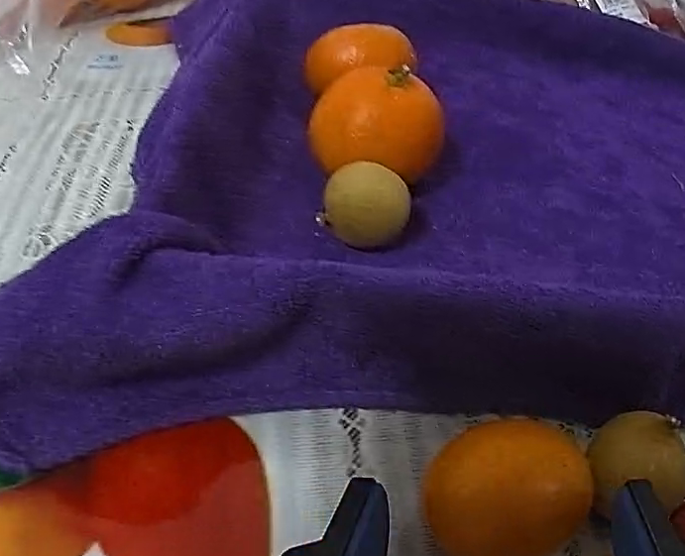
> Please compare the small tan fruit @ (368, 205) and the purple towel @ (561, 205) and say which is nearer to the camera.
small tan fruit
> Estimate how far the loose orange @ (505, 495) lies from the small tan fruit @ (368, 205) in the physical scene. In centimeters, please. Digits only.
8.8
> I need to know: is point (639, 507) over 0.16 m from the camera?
No
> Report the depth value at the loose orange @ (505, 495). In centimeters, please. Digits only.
10.7
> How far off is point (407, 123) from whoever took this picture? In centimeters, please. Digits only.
17.9
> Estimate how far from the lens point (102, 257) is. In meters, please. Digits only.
0.121
